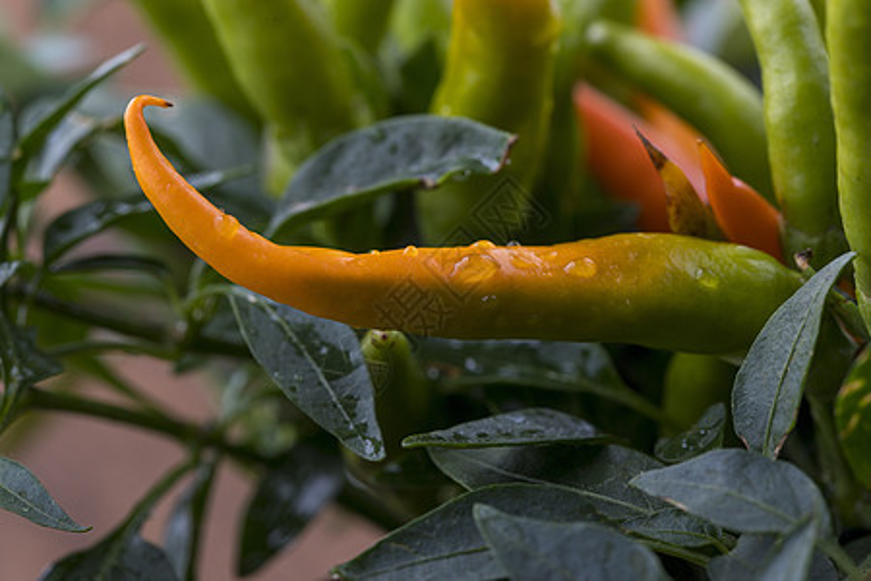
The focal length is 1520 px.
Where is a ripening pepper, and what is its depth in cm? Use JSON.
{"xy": [484, 277], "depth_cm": 14.2}
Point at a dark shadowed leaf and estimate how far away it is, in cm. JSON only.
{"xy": [390, 163], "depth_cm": 17.0}
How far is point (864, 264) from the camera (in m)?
0.145
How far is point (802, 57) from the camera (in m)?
0.156
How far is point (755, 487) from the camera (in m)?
0.131
